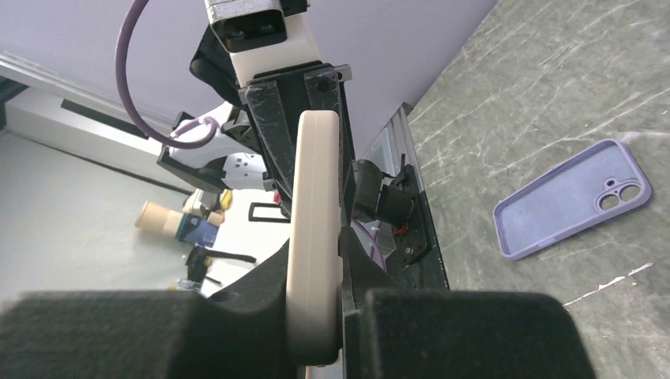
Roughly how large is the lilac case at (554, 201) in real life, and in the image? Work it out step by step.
Real size ≈ 15.4 cm
Opposite edges: (496, 228), (638, 165)
Size in pixels = √((638 − 496)² + (228 − 165)²) = 155 px
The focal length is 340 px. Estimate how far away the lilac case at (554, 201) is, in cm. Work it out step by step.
Distance from the camera = focal length × real size ÷ size in pixels = 340 × 15.4 ÷ 155 = 33.8 cm
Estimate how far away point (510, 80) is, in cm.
49.8
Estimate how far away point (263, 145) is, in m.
0.248
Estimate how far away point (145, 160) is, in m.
3.043
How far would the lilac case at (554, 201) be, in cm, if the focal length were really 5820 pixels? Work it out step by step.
Distance from the camera = focal length × real size ÷ size in pixels = 5820 × 15.4 ÷ 155 = 578.2 cm
